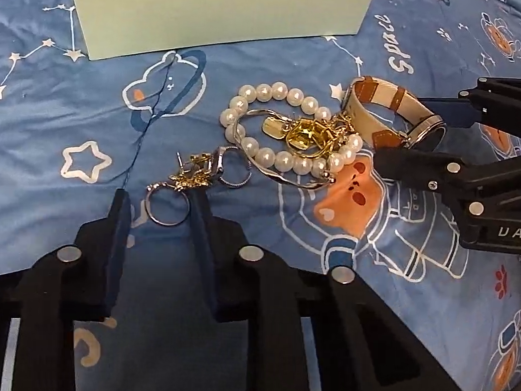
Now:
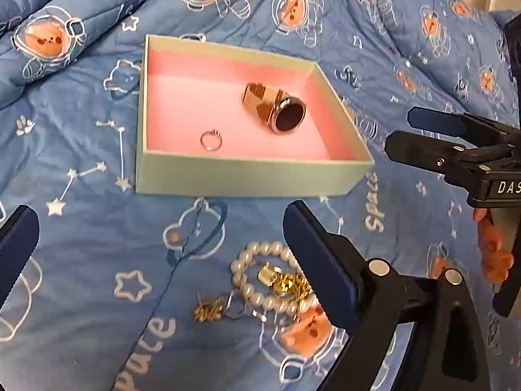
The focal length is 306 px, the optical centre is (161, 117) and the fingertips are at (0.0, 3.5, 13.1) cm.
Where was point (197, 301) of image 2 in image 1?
[178, 167]
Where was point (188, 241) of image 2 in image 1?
[159, 98]
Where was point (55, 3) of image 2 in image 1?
out of view
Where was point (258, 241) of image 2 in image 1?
[252, 84]
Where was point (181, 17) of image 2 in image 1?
out of view
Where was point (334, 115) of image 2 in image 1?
out of view
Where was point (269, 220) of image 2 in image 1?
[264, 62]
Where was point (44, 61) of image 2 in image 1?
out of view
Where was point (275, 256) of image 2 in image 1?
[281, 100]
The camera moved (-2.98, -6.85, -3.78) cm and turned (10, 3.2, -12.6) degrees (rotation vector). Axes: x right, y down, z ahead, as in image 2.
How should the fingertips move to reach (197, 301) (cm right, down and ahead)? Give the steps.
In image 1: (178, 167)
Lens distortion: too large to triangulate
Estimated depth ≈ 16.6 cm
Right of the camera ≈ 2.2 cm
Down from the camera ≈ 11.5 cm
Offset = (right, down, depth) − fingertips = (2.2, 11.5, 16.6) − (0.0, 3.5, 13.1) = (2.2, 8.0, 3.5) cm
Would closing now pinch that exact spot? no
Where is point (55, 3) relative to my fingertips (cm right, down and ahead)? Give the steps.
In image 1: out of view, so can't triangulate
Estimated depth ≈ 27.6 cm
Right of the camera ≈ -10.5 cm
Down from the camera ≈ -11.4 cm
Offset = (right, down, depth) − fingertips = (-10.5, -11.4, 27.6) − (0.0, 3.5, 13.1) = (-10.5, -14.9, 14.5) cm
Would closing now pinch that exact spot? no
